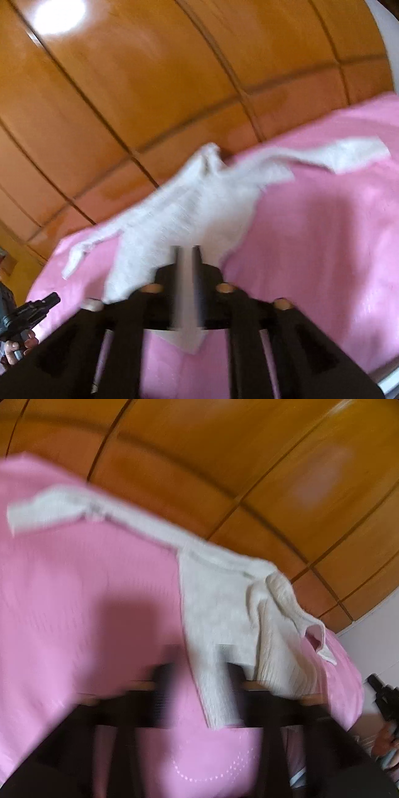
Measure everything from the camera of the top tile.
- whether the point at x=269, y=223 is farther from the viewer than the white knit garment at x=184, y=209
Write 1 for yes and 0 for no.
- 0
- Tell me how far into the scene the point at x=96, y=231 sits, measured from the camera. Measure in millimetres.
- 539 mm
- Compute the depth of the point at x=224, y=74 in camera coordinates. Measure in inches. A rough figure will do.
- 14 in
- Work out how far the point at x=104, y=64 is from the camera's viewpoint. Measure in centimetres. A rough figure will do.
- 30 cm
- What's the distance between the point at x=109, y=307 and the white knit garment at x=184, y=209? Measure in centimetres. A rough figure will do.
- 34 cm
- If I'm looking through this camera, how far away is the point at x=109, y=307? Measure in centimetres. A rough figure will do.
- 7 cm
